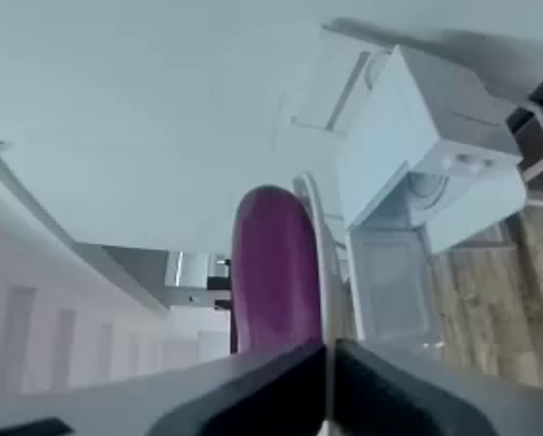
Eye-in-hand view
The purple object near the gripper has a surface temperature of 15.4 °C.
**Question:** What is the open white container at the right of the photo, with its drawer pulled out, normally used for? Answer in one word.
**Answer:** Storage

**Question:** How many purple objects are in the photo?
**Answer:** Just one.

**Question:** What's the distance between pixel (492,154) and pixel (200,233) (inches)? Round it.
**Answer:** 60

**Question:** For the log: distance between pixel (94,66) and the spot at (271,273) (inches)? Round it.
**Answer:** 35

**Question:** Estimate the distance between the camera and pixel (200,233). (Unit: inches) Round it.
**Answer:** 67

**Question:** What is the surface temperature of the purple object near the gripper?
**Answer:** Its surface temperature is 15.4 °C.

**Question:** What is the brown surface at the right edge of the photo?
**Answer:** It is a floor with a wood-grain look.

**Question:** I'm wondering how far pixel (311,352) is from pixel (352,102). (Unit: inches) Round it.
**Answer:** 31

